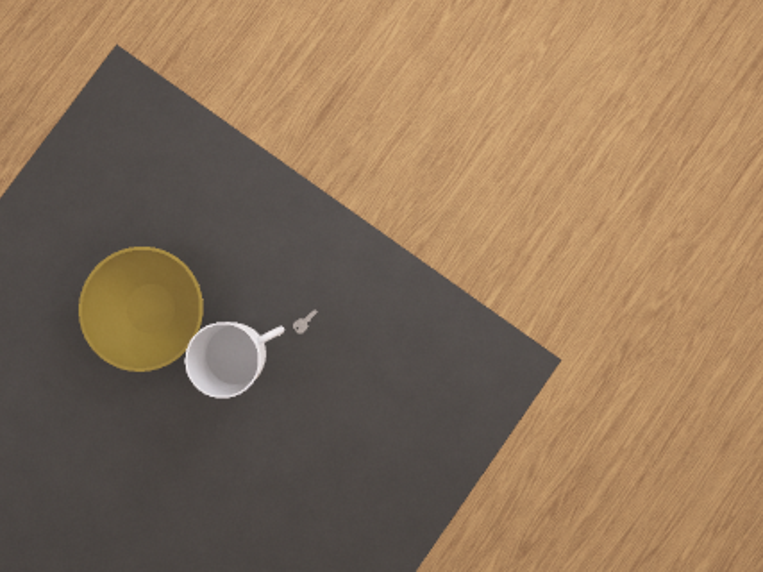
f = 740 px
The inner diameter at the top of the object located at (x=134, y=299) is 0.165 m.
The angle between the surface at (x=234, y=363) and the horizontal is 0°.
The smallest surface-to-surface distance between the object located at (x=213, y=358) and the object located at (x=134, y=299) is 0.008 m.
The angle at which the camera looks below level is 86°.
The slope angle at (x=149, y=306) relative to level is 0°.
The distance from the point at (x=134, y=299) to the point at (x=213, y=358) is 0.146 m.
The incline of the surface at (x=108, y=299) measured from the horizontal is 42°.
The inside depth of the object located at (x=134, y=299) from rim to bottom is 0.056 m.
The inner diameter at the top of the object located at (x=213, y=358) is 0.093 m.
